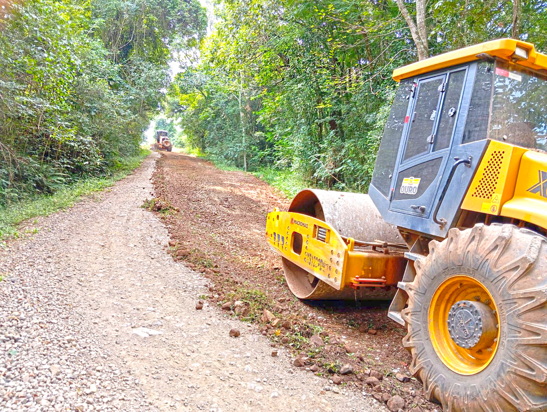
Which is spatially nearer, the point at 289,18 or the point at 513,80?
the point at 513,80

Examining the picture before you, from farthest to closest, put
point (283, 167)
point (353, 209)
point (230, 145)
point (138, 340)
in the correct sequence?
point (230, 145)
point (283, 167)
point (353, 209)
point (138, 340)

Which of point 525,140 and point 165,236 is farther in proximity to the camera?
point 165,236

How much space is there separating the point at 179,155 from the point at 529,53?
29915 millimetres

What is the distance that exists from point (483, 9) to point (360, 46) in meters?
3.81

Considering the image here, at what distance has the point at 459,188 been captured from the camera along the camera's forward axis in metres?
2.94

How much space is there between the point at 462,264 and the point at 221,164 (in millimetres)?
24147

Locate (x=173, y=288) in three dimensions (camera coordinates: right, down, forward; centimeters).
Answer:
(-116, 96, 456)

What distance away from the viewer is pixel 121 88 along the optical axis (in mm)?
20766

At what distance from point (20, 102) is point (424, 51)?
26.9ft

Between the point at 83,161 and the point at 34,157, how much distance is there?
235cm

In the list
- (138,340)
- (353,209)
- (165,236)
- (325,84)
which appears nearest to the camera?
(138,340)

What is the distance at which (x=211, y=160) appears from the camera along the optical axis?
29.2 m

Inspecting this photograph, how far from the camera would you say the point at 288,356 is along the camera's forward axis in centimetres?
336

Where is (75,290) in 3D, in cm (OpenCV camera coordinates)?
(-214, 91, 424)

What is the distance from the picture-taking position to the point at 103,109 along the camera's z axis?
1402cm

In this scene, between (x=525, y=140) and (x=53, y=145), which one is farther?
(x=53, y=145)

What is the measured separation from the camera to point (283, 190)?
14648 mm

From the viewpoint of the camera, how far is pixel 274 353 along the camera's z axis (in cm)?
334

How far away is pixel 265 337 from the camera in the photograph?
11.9 ft

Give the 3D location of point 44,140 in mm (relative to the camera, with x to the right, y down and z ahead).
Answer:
(-5912, -1683, 10141)

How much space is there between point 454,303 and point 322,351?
4.08ft

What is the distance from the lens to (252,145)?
25250 mm
